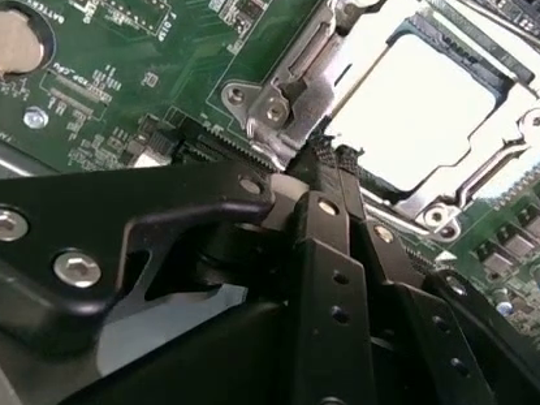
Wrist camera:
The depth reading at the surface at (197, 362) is 71 millimetres.
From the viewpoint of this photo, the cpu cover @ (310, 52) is 152 millimetres away.
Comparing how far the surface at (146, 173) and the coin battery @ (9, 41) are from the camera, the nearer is the surface at (146, 173).
